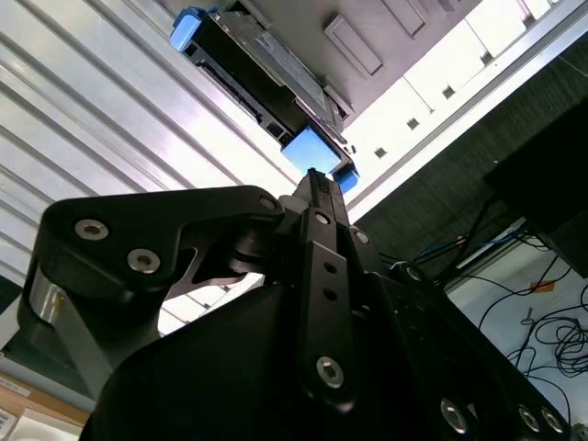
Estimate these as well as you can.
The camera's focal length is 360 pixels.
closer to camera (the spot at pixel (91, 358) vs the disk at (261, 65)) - the spot at pixel (91, 358)
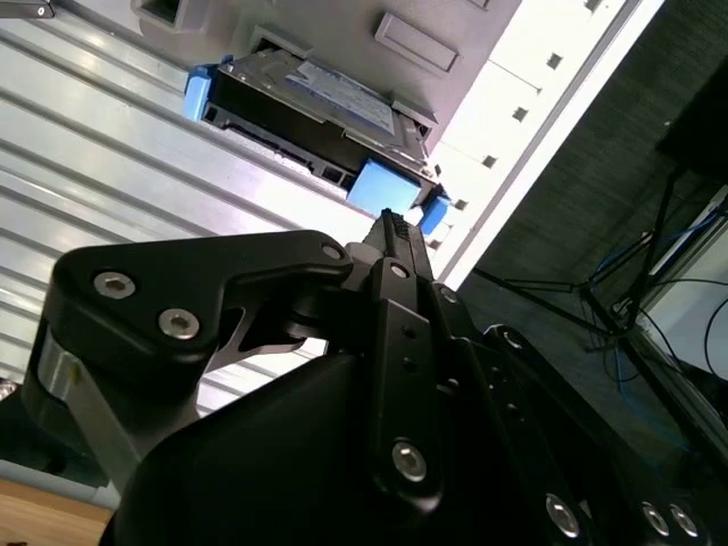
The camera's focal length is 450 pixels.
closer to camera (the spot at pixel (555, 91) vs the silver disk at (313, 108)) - the silver disk at (313, 108)
